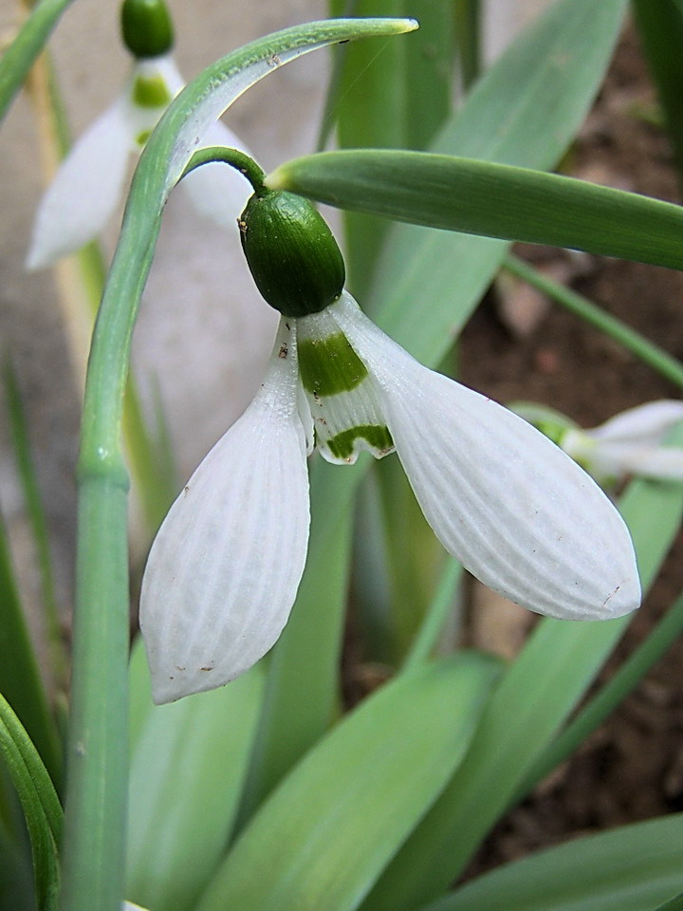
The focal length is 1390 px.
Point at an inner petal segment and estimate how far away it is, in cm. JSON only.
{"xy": [339, 392], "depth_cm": 9.4}
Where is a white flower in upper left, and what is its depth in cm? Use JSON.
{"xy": [108, 168], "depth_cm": 13.7}
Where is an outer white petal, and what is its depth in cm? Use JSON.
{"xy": [231, 546], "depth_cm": 8.4}
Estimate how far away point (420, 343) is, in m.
0.15
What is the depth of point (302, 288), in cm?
8.9
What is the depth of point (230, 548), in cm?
8.4
